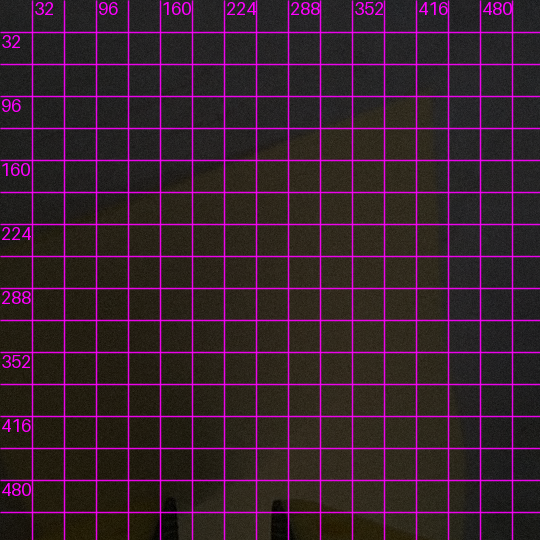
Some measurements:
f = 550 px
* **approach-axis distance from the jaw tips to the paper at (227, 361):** 1.4 centimetres
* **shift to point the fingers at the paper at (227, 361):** Right 0.1 centimetres, up 2.5 centimetres
